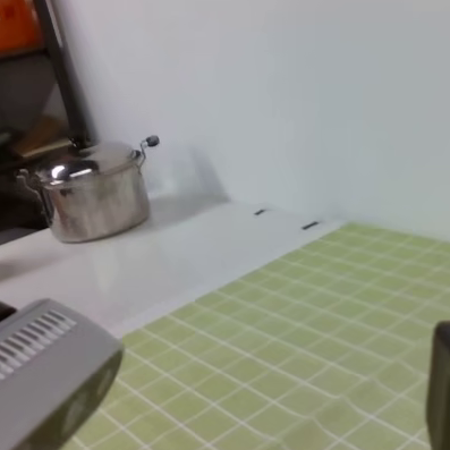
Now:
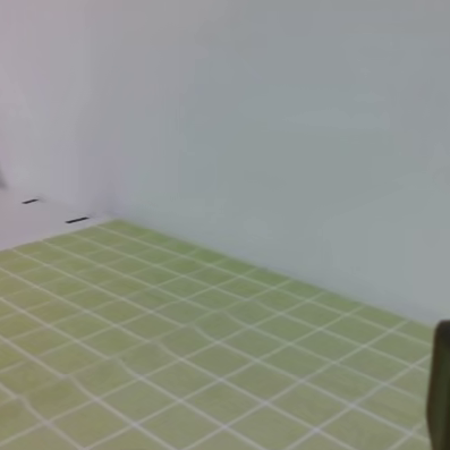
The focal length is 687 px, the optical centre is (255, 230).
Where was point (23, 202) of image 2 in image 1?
[254, 213]
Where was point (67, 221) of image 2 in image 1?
[303, 227]
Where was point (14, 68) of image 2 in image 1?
[235, 101]
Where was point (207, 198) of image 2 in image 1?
[442, 198]
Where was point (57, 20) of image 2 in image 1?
[278, 59]
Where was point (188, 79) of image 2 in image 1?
[417, 100]
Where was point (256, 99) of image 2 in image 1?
out of view
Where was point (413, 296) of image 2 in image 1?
out of view
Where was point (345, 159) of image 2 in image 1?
out of view
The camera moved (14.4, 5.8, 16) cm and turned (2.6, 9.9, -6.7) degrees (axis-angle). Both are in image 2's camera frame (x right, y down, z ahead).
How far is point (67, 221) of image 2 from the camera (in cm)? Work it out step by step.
Same point in image 1: (303, 227)
Lens distortion: small
Corrected for the turn = (303, 227) rotated by (-2.6, -9.9, 6.7) degrees = (182, 257)
Shift in x = 182 - 67 = 115 px
Pixels from centre = 182 - 255 = -73 px
Depth = (focal length * move right - pixels from centre * move ahead) / shift = (687 * 14.4 - (-73) * 16) / 115 = (9892.8 - (-1168)) / 115 = 11060.8 / 115 = 96.2 cm
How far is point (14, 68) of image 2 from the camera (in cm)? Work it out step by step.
Same point in image 1: (235, 101)
Lens distortion: small
Corrected for the turn = (235, 101) rotated by (-2.6, -9.9, 6.7) degrees = (129, 123)
Shift in x = 129 - 14 = 115 px
Pixels from centre = 129 - 255 = -126 px
Depth = (focal length * move right - pixels from centre * move ahead) / shift = (687 * 14.4 - (-126) * 16) / 115 = (9892.8 - (-2016)) / 115 = 11908.8 / 115 = 103.6 cm
